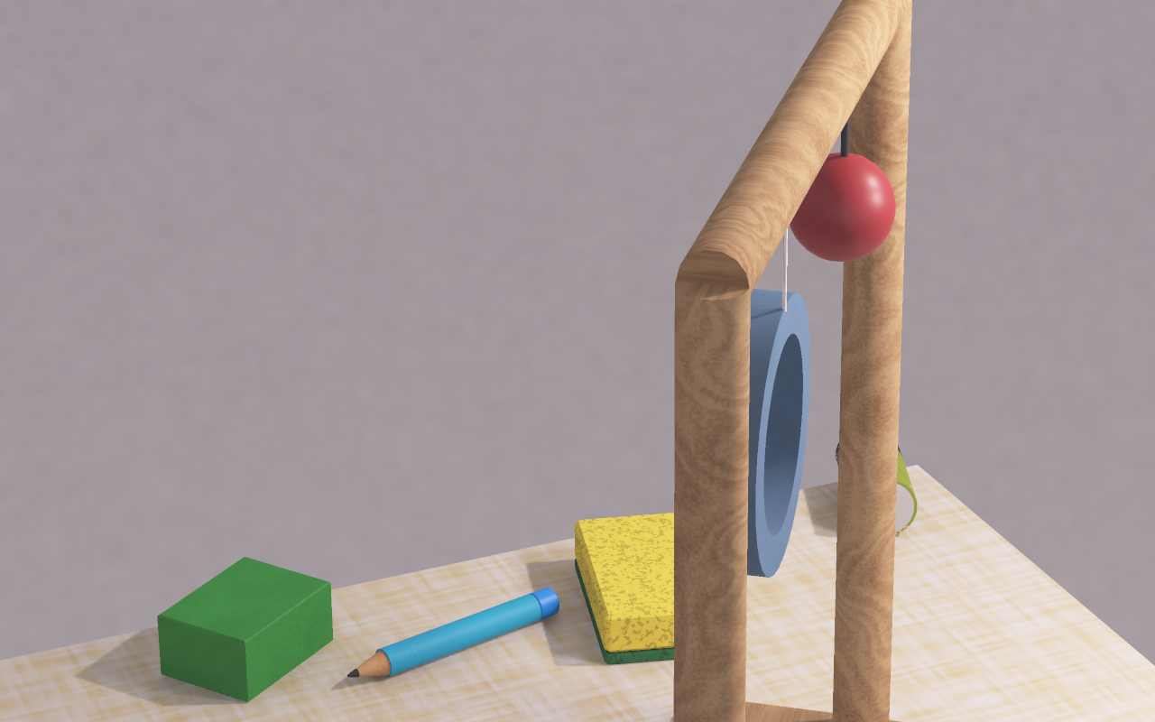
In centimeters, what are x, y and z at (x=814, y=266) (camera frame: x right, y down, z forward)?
(29.5, -11.7, 444.9)

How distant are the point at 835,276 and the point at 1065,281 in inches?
11.13

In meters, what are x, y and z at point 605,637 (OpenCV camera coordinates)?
(0.013, 0.128, 1.655)

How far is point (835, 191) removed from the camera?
4.529ft

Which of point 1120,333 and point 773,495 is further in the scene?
point 1120,333

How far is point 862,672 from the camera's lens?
155.4cm

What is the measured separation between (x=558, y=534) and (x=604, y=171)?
1032mm

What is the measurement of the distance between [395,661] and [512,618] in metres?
0.07

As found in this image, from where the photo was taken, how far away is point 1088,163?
475.1cm

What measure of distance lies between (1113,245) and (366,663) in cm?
297.3

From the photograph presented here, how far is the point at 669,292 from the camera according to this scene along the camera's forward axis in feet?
14.37

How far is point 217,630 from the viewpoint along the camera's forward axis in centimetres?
162.8

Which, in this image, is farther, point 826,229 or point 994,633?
point 994,633

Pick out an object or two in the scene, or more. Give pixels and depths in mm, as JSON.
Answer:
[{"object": "marker", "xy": [459, 634], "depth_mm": 1666}]

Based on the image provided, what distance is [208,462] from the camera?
397.1 cm

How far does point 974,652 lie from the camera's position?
65.68 inches

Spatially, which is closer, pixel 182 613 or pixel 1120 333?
pixel 182 613

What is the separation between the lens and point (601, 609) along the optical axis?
1.66 metres
